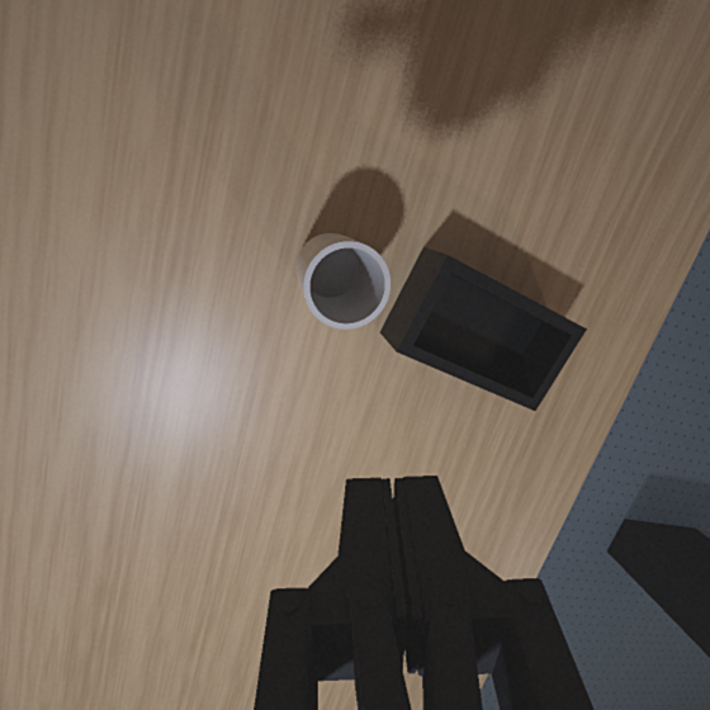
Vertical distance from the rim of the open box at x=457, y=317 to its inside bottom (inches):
1.3 inches
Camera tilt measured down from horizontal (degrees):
67 degrees
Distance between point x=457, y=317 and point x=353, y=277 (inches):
3.1 inches
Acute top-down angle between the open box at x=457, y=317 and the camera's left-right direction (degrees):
27 degrees
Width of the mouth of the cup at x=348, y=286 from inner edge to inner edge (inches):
1.6 inches
